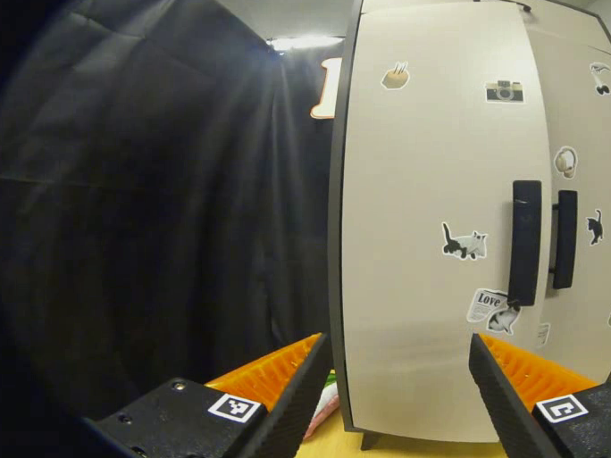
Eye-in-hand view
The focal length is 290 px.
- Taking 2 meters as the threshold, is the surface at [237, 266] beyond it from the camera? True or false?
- false
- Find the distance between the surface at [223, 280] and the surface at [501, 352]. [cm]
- 74.5 centimeters
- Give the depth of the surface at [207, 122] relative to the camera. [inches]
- 26.7 inches
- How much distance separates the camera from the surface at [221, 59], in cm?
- 66.1 centimeters
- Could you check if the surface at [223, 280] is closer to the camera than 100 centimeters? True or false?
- true
